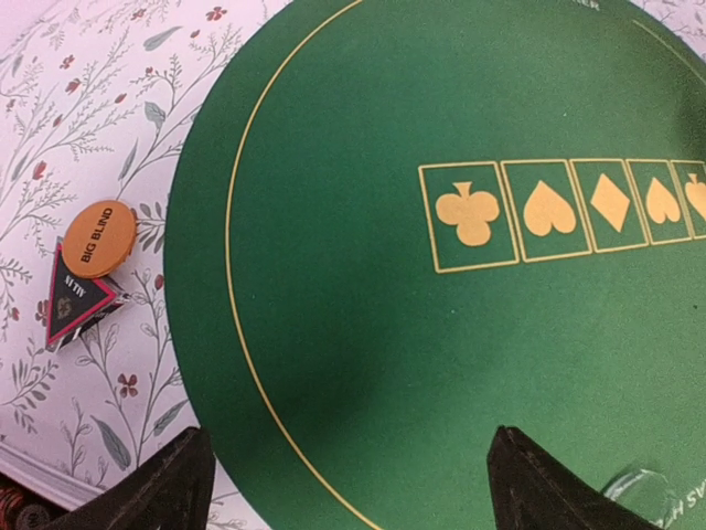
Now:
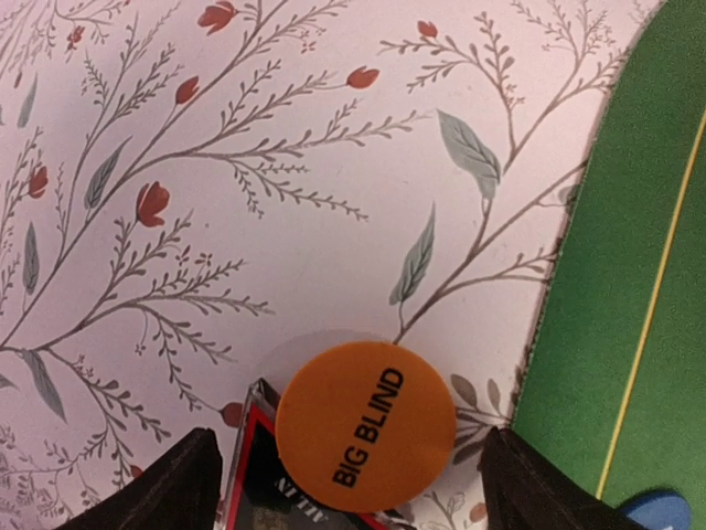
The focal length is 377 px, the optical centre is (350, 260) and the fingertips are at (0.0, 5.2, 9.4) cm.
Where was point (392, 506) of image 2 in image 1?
[106, 270]
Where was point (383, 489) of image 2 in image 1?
[101, 260]
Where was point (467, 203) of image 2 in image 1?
[150, 133]
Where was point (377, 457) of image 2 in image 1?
[99, 246]
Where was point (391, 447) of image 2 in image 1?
[105, 240]
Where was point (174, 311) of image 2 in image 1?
[42, 212]
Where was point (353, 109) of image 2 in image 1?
[115, 111]
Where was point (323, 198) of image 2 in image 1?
[99, 147]
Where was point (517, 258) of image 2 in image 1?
[169, 148]
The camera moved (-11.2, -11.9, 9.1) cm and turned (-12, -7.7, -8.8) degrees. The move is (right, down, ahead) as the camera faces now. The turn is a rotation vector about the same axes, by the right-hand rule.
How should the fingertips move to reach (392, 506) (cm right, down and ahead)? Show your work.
Match in image 1: (106, 270)
Lens distortion: too large to triangulate
Depth by eye ~ 8.7 cm
Right of the camera ~ 1.1 cm
Down from the camera ~ 6.7 cm
Offset = (right, down, depth) - fingertips = (1.1, 6.7, 8.7) - (0.0, 5.2, 9.4) = (1.1, 1.5, -0.7) cm
Would the fingertips close on that exact spot? maybe
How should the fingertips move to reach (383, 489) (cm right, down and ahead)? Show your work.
Match in image 1: (101, 260)
Lens distortion: too large to triangulate
Depth by eye ~ 8.8 cm
Right of the camera ~ 0.9 cm
Down from the camera ~ 6.1 cm
Offset = (right, down, depth) - fingertips = (0.9, 6.1, 8.8) - (0.0, 5.2, 9.4) = (0.9, 0.9, -0.6) cm
Would the fingertips close on that exact spot? yes
